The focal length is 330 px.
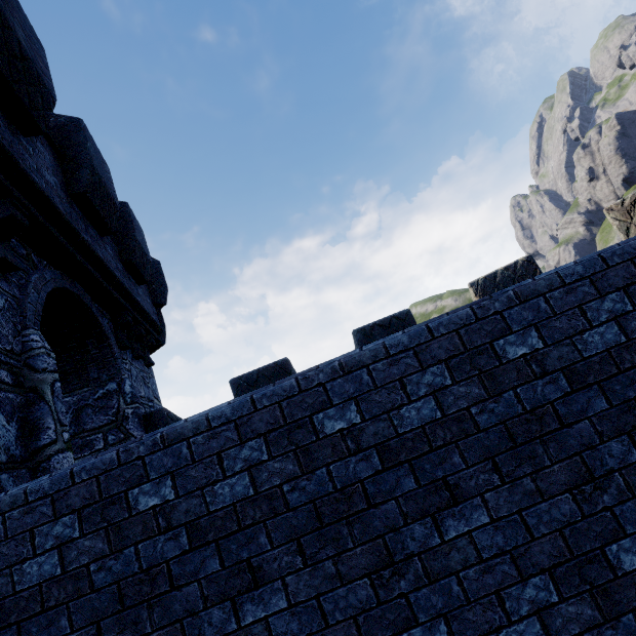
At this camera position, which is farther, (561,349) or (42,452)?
(42,452)

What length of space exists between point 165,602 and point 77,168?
22.8 feet

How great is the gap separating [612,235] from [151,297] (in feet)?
333

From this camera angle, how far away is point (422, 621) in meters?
2.16

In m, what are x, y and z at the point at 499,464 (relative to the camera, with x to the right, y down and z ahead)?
(1.30, 1.05, 2.36)

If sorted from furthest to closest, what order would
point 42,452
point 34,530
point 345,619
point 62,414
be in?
point 62,414, point 42,452, point 34,530, point 345,619

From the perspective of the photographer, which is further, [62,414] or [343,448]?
[62,414]

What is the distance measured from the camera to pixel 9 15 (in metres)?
4.13

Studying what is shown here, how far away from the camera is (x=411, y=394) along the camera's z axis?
8.25 feet

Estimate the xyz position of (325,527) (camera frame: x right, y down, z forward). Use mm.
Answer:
(54, 1500, 2336)

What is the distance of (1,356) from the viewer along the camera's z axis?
356cm

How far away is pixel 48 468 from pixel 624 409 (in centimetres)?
533

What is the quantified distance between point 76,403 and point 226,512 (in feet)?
19.6

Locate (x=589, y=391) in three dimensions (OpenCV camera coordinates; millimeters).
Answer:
(2011, 544, 2431)

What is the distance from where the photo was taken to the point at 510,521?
89.2 inches

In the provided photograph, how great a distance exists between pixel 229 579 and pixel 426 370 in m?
2.06

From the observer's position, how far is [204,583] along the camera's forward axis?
90.8 inches

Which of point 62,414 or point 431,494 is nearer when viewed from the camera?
point 431,494

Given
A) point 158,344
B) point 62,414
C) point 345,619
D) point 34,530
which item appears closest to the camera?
point 345,619

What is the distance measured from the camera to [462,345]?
2577 millimetres

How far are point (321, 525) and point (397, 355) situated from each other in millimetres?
1359

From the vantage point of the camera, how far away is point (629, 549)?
2.18 meters

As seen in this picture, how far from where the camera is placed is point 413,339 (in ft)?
8.58
